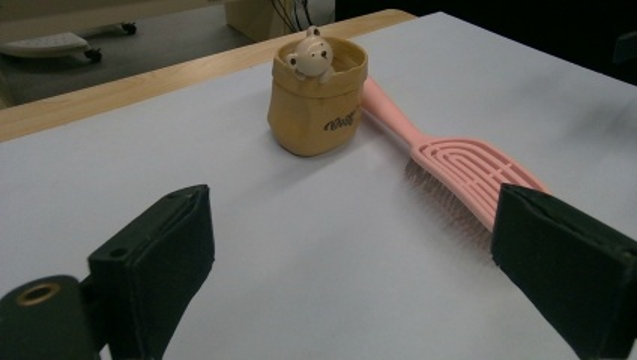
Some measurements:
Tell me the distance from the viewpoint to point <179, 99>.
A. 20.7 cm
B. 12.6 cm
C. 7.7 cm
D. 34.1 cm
D.

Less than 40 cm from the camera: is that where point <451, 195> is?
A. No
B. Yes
B.

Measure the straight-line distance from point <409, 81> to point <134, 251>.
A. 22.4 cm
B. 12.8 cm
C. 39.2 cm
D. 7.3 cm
C.

